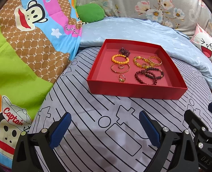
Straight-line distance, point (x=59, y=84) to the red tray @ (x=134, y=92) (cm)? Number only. 21.0
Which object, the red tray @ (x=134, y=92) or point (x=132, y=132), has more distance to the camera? red tray @ (x=134, y=92)
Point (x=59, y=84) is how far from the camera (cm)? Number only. 23.7
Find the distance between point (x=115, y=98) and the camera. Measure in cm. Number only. 19.9
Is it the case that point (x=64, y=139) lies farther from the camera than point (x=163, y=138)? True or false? true
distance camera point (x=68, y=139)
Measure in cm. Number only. 13.9
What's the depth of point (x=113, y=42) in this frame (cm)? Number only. 32.8
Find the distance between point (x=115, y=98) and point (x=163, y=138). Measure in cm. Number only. 15.1
